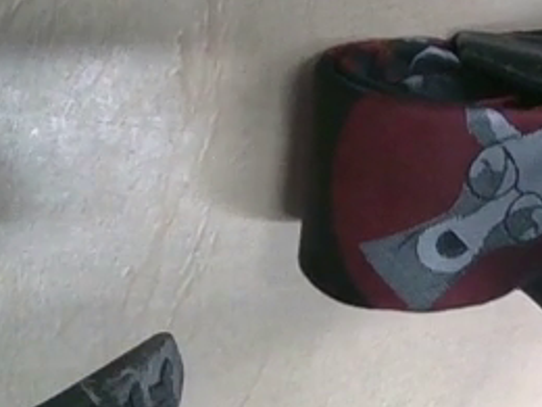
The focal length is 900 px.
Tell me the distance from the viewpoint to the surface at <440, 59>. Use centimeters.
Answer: 19.5 cm
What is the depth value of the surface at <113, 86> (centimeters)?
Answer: 17.1 cm
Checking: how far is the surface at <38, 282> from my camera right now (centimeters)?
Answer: 18.1 cm
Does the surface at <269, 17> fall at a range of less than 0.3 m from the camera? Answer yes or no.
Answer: yes
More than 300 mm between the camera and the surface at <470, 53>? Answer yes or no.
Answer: no
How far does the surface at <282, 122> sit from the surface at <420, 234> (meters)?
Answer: 0.039 m
